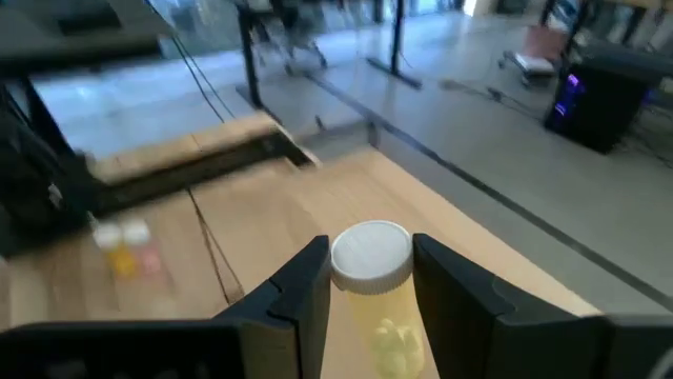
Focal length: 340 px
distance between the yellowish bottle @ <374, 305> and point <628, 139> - 2.938 m.
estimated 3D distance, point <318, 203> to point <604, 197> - 2.136 m.
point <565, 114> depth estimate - 2.285 m.
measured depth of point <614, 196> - 1.880 m.
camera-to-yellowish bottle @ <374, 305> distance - 0.103 m.
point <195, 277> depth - 0.418 m.
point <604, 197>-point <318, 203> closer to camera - Point <318, 203>.
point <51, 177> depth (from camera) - 0.440 m.
